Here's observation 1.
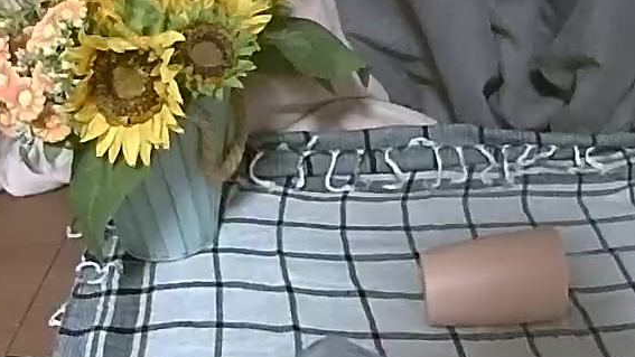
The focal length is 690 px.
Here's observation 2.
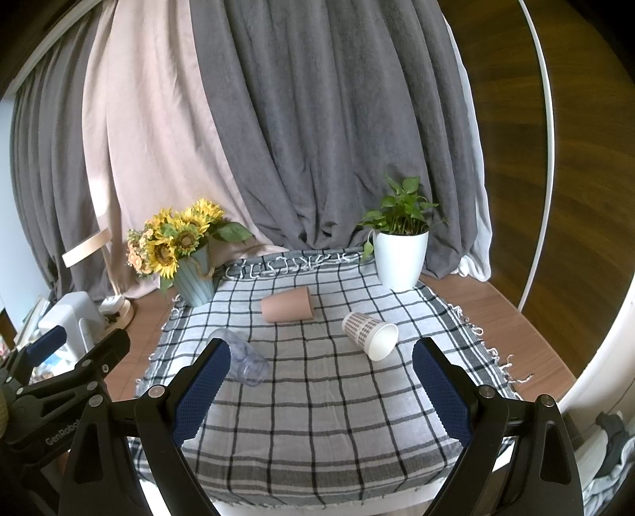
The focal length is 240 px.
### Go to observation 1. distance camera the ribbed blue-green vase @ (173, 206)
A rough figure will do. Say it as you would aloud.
Five hundred eighty-four millimetres

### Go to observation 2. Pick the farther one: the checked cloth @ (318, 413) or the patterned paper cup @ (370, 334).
The patterned paper cup

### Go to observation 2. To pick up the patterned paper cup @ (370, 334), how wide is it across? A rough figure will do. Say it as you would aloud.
Sixty-one millimetres

